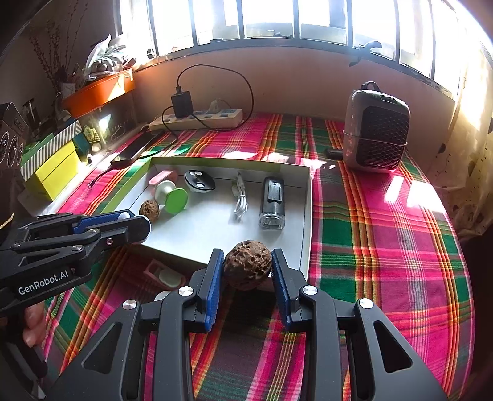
Horizontally in the image, is the walnut seen at (249, 262) on the left or the right of the plaid cloth seen at (382, 248)?
[A] left
[B] right
Answer: A
Direction check: does moving the walnut seen at (249, 262) to the small heater seen at (377, 118) mean going left or right in the image?
[A] left
[B] right
Answer: B
Is the walnut seen at (249, 262) thinner than 20 millimetres across?
[A] No
[B] Yes
Answer: A
Image-space vertical direction needed to move the plaid cloth seen at (382, 248) onto the small heater seen at (377, 118): up or down?
[A] down
[B] up
Answer: B
Against the small heater seen at (377, 118), is the walnut seen at (249, 262) nearer to or farther from the camera? Select closer or farther.
[A] closer
[B] farther
Answer: A
If the plaid cloth seen at (382, 248) were pushed to the walnut seen at (249, 262), would it move closer to the viewer or farther from the viewer?
[A] closer
[B] farther
Answer: A
To get to the walnut seen at (249, 262), does the small heater seen at (377, 118) need to travel up or down in the frame?
[A] up
[B] down
Answer: B
